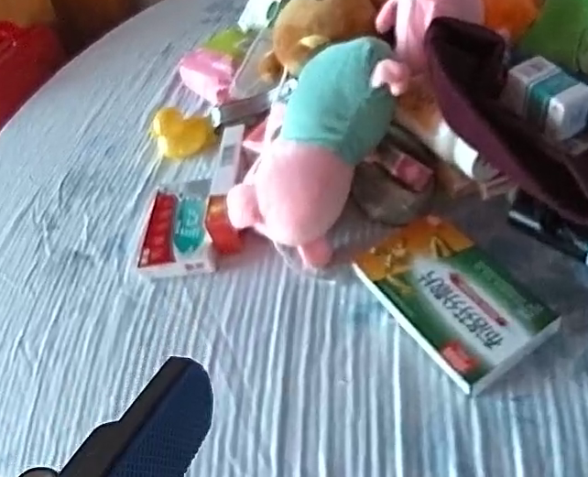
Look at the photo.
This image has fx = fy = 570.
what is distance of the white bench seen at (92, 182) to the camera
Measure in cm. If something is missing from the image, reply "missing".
missing
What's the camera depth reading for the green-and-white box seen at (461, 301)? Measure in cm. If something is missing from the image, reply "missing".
38.8 centimeters
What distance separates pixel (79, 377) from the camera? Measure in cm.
44.4 centimeters
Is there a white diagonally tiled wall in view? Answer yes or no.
no
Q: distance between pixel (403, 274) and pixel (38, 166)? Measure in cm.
50.6 centimeters
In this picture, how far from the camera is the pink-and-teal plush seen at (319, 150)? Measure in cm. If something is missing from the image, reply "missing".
41.8 centimeters
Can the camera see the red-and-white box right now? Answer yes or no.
yes
